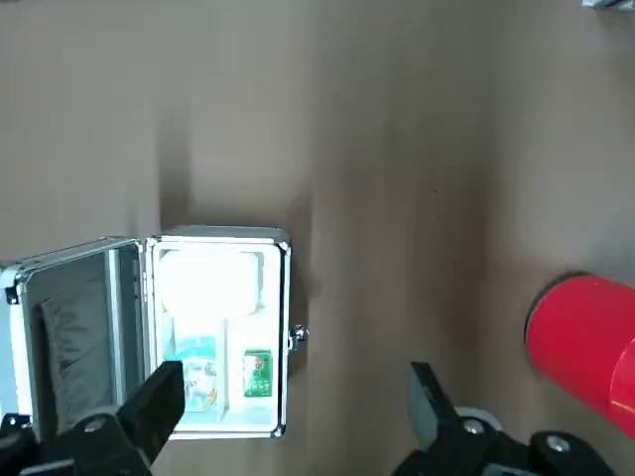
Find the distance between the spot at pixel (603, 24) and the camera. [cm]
55.4 cm
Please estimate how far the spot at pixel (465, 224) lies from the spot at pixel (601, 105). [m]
0.270 m
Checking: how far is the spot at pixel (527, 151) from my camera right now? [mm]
574 mm
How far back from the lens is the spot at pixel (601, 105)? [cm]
57.3 cm
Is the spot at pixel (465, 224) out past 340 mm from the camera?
yes
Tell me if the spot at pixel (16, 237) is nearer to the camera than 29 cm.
no
